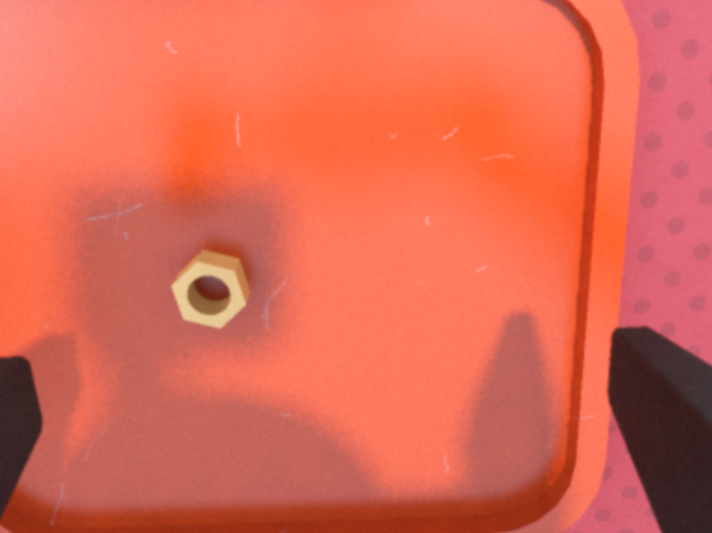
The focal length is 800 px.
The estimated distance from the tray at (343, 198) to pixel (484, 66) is 4.7cm.
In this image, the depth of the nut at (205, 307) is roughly 20.4cm.
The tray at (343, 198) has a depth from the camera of 19.8cm.
